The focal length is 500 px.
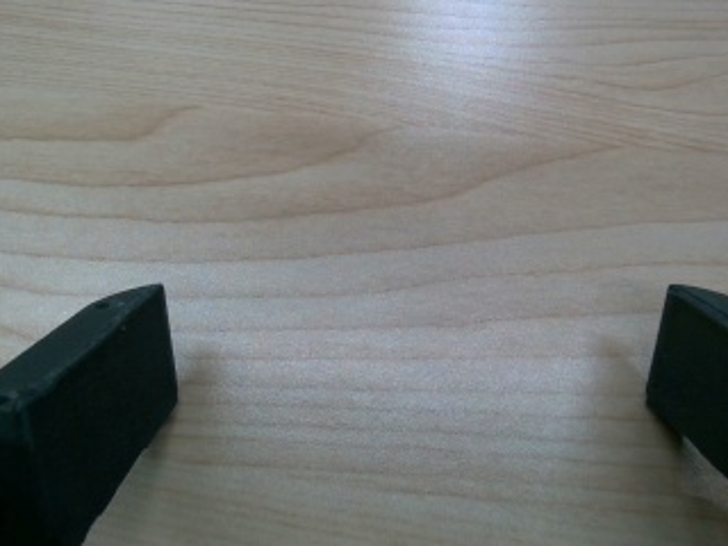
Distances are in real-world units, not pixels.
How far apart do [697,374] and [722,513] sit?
3.1cm

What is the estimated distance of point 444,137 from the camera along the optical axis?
12.1 centimetres

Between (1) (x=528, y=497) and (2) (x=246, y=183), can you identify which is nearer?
(1) (x=528, y=497)

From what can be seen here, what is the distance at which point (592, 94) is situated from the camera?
4.95 inches

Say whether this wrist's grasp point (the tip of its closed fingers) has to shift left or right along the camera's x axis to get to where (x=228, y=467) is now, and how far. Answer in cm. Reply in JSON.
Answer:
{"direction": "left", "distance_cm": 3.5}

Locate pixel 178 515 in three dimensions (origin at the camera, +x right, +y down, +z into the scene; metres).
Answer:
(-0.032, 0.042, 0.086)

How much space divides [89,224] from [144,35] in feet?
0.20

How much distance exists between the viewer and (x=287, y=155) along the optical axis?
12.0cm

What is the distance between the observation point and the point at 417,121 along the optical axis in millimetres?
123

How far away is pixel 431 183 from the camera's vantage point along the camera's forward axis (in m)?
0.12

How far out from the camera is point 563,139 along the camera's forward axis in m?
0.12

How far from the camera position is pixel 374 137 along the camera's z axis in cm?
12.1

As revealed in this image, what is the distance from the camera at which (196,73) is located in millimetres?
133

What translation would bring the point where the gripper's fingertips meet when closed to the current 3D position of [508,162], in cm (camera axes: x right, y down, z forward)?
(2.4, -3.5, 0.5)

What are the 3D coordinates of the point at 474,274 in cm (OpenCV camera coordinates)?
(2.4, 0.0, 10.5)

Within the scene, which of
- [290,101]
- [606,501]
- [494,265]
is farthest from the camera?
[290,101]

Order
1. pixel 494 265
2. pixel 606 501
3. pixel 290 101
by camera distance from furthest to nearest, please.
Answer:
pixel 290 101
pixel 494 265
pixel 606 501

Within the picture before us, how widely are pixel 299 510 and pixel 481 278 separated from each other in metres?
0.06

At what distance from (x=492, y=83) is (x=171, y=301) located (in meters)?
0.10

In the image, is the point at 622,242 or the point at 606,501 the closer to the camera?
the point at 606,501

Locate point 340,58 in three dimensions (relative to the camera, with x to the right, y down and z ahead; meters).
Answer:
(-0.006, -0.058, 0.134)

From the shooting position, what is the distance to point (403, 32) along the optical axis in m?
0.14

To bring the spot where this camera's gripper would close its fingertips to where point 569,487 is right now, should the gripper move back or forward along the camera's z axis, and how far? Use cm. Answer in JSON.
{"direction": "back", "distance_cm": 2.5}

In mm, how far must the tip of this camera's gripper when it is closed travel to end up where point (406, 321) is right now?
12

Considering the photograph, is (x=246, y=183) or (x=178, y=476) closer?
(x=178, y=476)

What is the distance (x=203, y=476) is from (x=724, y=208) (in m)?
0.12

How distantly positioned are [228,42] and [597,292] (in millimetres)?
116
